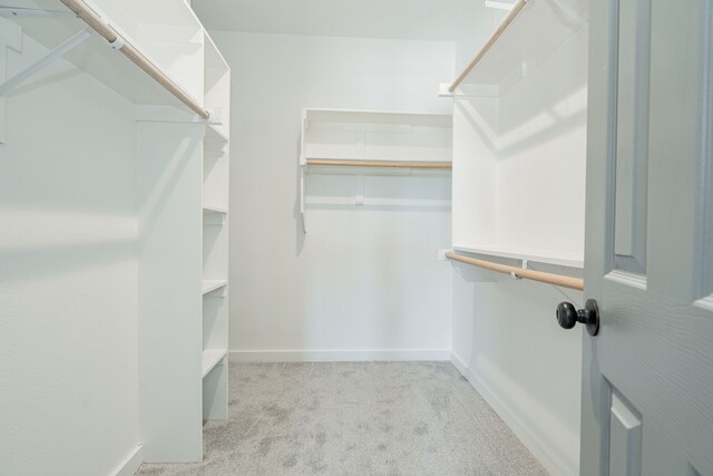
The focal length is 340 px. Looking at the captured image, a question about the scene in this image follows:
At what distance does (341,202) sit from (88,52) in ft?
5.51

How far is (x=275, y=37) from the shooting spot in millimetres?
2455

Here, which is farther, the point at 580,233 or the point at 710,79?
the point at 580,233

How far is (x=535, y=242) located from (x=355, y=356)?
1527 millimetres

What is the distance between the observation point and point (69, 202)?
3.50 feet

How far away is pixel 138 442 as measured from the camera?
1.42 m

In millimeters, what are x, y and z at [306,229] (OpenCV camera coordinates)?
(-364, -66, 2490)

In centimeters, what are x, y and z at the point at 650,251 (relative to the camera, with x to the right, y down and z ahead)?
(42, 2, 48)

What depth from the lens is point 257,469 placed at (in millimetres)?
1406

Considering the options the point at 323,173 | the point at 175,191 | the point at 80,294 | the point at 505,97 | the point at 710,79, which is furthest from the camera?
the point at 323,173

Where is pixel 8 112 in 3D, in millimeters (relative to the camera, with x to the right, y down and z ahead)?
(-904, -327, 879)

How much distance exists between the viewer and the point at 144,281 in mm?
1417

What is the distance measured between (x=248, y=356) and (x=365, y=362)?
2.81 feet

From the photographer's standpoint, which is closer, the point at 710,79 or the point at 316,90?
the point at 710,79

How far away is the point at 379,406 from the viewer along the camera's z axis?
1.89m

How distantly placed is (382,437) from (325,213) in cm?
148

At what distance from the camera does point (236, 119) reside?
2453 mm

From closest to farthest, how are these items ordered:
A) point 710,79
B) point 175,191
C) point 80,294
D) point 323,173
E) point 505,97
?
point 710,79 → point 80,294 → point 175,191 → point 505,97 → point 323,173

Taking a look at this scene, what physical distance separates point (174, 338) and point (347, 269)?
1316mm

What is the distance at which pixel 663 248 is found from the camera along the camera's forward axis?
453 millimetres

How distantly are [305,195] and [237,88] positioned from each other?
3.00 ft

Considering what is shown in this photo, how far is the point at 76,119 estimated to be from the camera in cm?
110

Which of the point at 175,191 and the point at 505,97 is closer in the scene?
the point at 175,191
